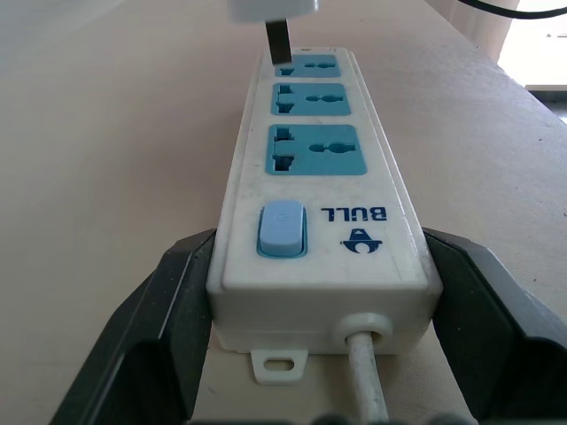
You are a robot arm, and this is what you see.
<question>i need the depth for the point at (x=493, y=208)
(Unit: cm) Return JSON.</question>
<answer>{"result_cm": 14.7}</answer>
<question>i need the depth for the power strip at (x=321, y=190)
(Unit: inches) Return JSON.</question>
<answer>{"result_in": 4.0}</answer>
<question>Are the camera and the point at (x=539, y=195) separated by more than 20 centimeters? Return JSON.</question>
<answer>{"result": false}</answer>
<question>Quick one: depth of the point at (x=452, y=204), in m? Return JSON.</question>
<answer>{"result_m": 0.149}</answer>
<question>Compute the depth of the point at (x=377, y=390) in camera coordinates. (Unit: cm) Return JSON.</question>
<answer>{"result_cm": 7.7}</answer>
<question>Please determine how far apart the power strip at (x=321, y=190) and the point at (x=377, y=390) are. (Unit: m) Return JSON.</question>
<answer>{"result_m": 0.054}</answer>
